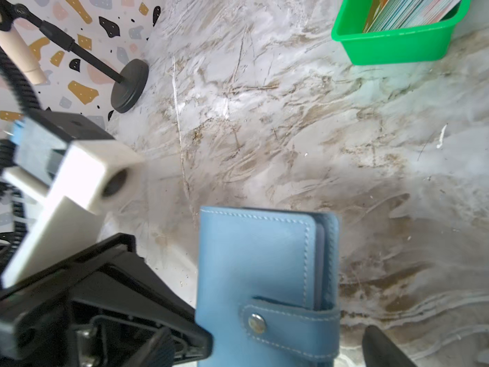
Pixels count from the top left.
To touch the green tray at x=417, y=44, the robot must shift its gripper 11.5 cm right, 11.3 cm up and 15.5 cm forward.
